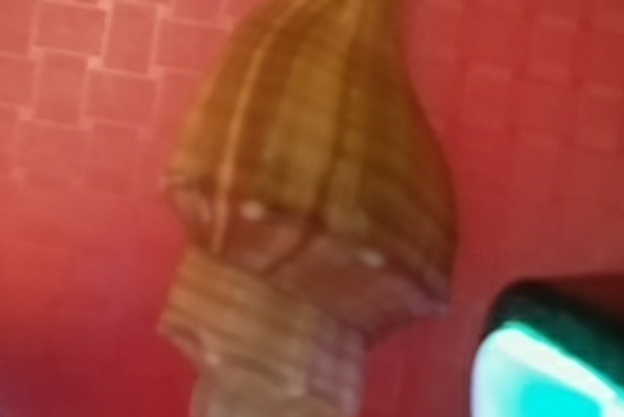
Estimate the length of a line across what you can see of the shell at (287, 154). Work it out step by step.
Physical size: about 2.8 cm
Endpoints: (175, 150), (446, 162)
Apparent size = sqrt((446 - 175)^2 + (162 - 150)^2) = 271 px
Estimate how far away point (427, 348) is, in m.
0.088
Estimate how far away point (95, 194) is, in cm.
8.7
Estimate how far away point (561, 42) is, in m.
0.087
